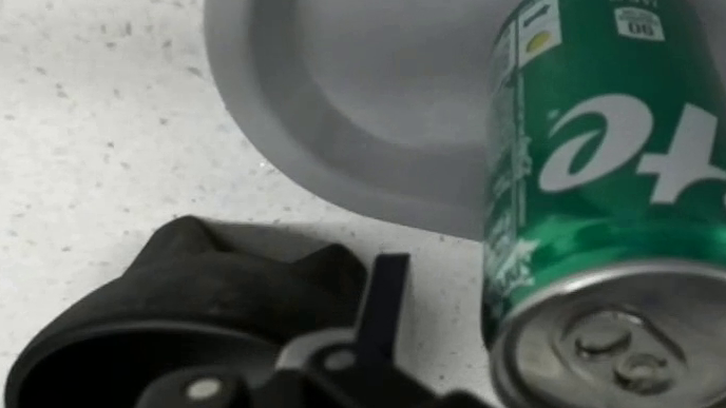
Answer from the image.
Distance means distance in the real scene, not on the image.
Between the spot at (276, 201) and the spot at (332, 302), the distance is 45 millimeters.
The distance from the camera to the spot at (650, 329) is 129 millimeters.
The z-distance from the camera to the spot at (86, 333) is 219 millimeters.
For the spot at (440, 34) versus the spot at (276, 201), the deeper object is the spot at (276, 201).
